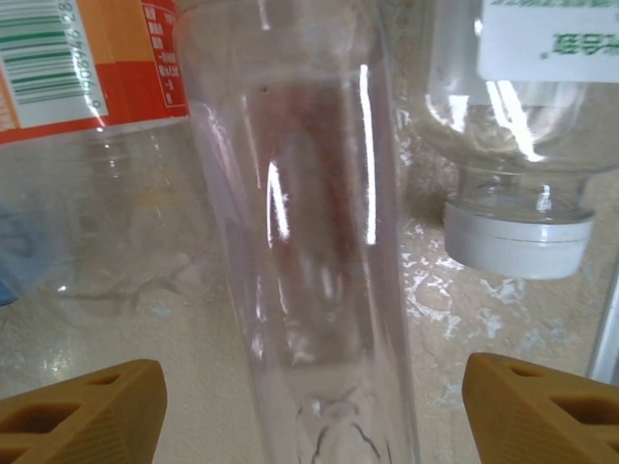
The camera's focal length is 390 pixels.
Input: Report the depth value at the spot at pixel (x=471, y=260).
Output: 115 mm.
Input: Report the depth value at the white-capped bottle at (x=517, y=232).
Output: 105 mm.
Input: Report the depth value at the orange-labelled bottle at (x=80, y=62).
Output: 76 mm.
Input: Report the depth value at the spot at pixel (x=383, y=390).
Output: 164 mm.
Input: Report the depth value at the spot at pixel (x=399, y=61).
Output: 129 mm.
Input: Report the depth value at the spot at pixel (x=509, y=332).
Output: 160 mm.
